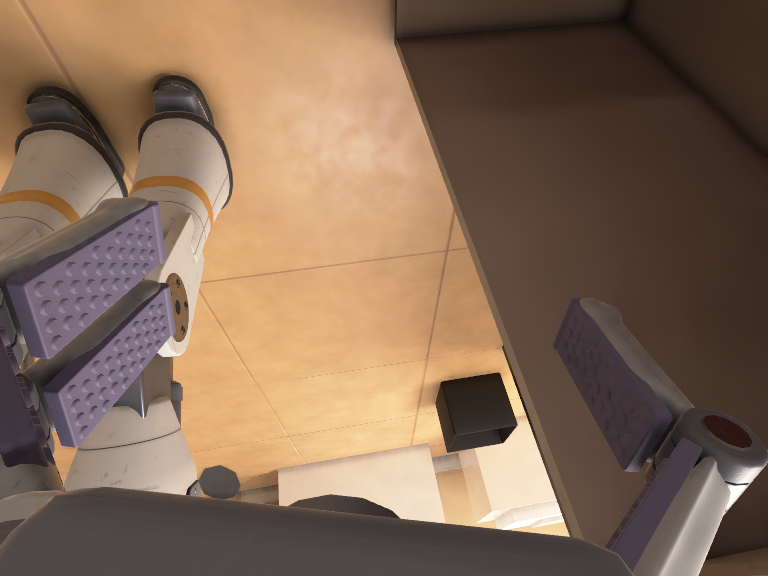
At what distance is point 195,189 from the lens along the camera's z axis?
0.543m

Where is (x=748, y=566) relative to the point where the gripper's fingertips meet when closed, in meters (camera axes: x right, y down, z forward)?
(0.152, 0.110, 0.042)

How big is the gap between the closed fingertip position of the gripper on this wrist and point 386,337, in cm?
124.6

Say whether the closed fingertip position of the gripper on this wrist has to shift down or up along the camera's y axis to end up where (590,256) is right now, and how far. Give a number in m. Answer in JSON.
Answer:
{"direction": "up", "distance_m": 0.031}

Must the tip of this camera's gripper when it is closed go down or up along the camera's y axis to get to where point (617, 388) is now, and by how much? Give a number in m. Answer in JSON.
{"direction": "down", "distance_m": 0.021}

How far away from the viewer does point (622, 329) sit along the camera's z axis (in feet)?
0.384

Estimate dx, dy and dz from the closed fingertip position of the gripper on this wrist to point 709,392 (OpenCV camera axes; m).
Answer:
(0.240, 0.073, 0.181)

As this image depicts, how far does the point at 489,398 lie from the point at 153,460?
1495mm

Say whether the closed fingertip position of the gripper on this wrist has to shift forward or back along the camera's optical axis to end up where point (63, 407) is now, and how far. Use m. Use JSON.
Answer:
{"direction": "back", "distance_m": 0.040}

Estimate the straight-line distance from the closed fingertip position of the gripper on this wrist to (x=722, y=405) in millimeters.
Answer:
312

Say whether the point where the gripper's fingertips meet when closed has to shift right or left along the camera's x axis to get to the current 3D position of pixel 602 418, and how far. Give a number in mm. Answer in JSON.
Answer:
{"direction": "right", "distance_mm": 59}

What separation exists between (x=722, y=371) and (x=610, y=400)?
0.970ft

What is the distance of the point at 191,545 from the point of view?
20 millimetres

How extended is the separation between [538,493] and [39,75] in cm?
235.1

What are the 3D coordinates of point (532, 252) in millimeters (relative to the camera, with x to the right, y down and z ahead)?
(133, -32, 389)

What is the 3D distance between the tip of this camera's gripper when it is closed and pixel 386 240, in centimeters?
86.6

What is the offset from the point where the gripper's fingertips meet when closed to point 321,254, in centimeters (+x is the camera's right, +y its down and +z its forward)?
(-13.9, -7.9, 86.1)

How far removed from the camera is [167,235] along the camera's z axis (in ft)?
1.478

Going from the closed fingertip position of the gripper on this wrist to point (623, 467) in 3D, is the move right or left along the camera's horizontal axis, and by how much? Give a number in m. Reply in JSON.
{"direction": "right", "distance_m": 0.059}

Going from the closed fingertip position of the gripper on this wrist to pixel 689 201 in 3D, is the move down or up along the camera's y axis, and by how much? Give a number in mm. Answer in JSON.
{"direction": "up", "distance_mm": 88}
